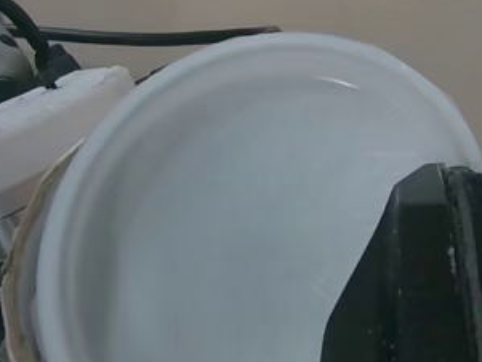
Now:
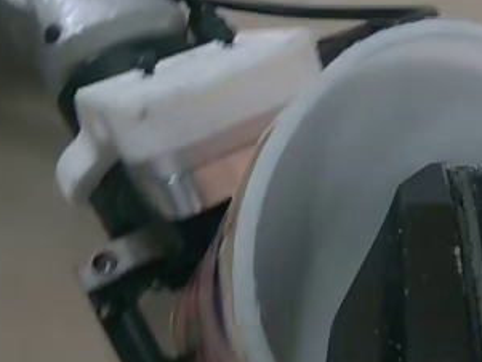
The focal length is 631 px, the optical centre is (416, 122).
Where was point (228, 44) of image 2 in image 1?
[49, 88]
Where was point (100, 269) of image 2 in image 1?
out of view
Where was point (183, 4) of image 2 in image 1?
[24, 43]
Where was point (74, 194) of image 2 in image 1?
out of view
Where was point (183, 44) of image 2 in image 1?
[21, 86]
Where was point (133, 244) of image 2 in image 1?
out of view
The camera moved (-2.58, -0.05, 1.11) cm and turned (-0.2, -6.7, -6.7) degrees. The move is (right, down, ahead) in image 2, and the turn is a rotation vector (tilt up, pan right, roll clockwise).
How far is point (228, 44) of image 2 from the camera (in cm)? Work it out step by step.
Match in image 1: (49, 88)
Lens distortion: too large to triangulate
Depth ≈ 15.2 cm
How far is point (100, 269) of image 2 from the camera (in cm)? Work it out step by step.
Match in image 1: out of view, so can't triangulate
Depth ≈ 17.1 cm
